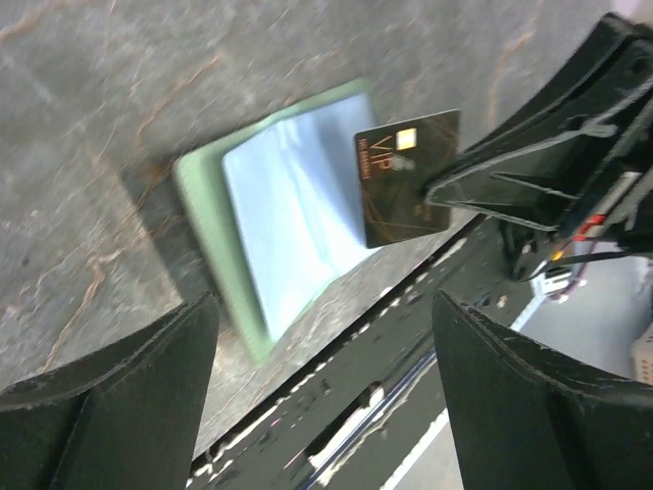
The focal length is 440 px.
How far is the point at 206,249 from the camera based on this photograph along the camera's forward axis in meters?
0.212

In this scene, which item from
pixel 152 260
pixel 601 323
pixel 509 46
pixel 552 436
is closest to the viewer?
pixel 552 436

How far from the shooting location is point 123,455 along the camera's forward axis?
0.081 meters

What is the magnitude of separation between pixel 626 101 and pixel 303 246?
170mm

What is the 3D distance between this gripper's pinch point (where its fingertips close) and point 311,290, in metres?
0.100

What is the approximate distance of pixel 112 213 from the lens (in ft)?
0.625

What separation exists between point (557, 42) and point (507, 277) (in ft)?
0.841

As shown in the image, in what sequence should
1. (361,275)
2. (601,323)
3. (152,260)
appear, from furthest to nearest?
1. (601,323)
2. (361,275)
3. (152,260)

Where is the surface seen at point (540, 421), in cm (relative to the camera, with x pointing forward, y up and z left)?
(7.3, -2.9, -3.6)

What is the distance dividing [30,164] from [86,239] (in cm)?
3.5

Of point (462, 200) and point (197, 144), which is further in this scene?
point (462, 200)

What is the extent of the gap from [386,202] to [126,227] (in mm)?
132

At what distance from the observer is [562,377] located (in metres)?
0.077

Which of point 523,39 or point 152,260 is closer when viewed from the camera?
point 152,260

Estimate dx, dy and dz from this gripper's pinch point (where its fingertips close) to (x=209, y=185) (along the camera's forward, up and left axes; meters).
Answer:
(0.051, 0.046, 0.052)

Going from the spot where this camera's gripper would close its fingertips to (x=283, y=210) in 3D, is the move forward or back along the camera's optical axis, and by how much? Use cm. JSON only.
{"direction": "forward", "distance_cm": 8.2}

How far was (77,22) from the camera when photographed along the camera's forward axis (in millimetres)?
177

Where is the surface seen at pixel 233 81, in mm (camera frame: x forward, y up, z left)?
(223, 83, 47)

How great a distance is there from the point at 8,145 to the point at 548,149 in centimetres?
24.4

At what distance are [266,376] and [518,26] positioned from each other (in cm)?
37.9

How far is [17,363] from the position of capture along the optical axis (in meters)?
0.171

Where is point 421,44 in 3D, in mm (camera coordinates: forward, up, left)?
(315, 144, -68)

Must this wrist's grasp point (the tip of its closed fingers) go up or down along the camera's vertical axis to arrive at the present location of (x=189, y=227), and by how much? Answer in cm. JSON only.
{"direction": "up", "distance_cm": 2.8}

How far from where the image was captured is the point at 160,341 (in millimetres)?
100

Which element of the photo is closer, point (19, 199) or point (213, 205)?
point (19, 199)

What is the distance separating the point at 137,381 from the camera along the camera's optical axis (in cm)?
8.6

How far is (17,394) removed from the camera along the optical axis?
0.070 meters
